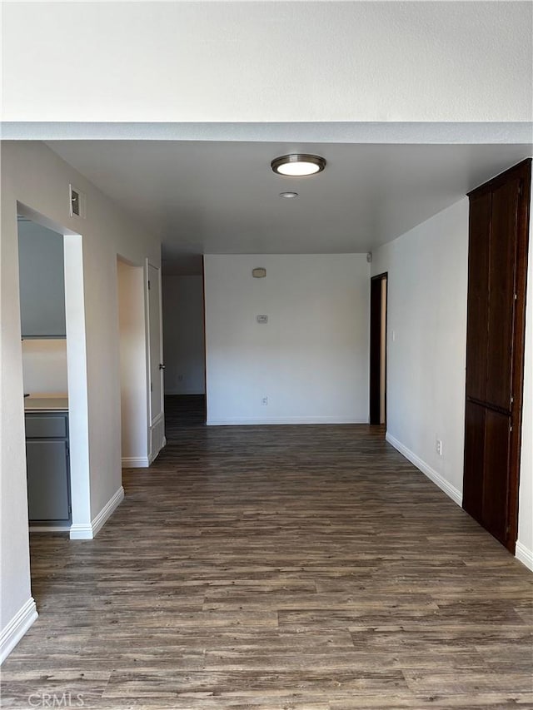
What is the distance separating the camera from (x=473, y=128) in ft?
5.21

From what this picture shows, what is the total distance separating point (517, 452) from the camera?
2.82 m

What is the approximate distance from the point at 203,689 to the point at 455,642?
1146mm

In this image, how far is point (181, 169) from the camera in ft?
9.04

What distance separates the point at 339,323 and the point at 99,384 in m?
4.03

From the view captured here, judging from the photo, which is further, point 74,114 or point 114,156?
point 114,156

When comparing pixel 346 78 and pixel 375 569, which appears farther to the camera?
pixel 375 569

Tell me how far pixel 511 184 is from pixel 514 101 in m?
1.48

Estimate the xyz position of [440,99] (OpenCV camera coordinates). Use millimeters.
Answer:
(582, -853, 1521)

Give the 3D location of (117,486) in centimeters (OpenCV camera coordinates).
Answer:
(-123, 108, 374)

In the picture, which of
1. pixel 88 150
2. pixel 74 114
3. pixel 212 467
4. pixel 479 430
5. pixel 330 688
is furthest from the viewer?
pixel 212 467

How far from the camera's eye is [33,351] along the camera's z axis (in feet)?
12.6

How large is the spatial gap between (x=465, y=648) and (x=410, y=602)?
368 millimetres

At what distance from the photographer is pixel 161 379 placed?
532 centimetres

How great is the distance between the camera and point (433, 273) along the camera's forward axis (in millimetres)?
4184

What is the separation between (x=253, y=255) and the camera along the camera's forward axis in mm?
6477

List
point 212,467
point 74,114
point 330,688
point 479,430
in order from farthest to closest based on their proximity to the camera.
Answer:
point 212,467
point 479,430
point 330,688
point 74,114

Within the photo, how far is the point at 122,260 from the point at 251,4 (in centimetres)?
290

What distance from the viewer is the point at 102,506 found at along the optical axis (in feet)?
11.1

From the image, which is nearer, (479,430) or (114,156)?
(114,156)

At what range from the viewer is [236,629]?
218 cm

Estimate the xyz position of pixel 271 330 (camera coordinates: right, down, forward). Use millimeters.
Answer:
(66, -349, 6586)

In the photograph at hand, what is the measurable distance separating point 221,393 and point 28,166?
4.67 m
